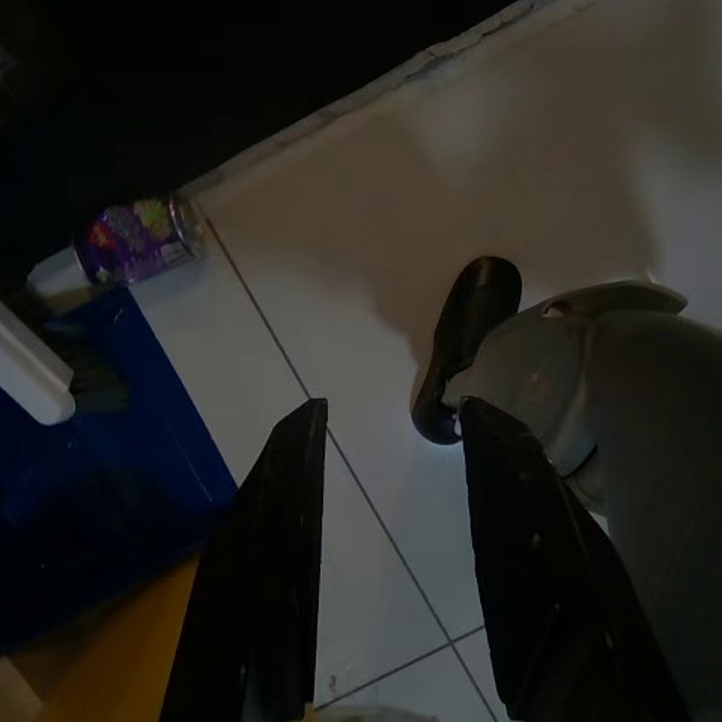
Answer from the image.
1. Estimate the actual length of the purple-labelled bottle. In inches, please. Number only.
4.1
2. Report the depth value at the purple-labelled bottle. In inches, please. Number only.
20.8
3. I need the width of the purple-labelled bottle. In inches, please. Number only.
2.6
